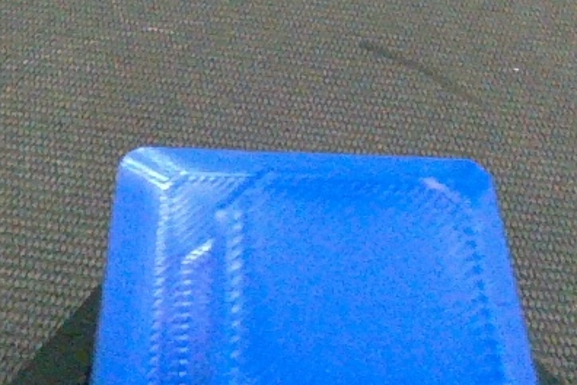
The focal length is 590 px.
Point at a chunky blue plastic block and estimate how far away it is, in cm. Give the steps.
Location: (311, 321)
Opposite edges: (101, 318), (522, 318)
Apparent size = 522 - 101 = 421 px
Physical size ≈ 4.5 cm
Depth = focal length · physical size / apparent size = 590 · 4.5 / 421 = 6.3 cm
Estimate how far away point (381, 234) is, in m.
0.065
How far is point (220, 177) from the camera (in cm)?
6.7
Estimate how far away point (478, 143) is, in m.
0.154
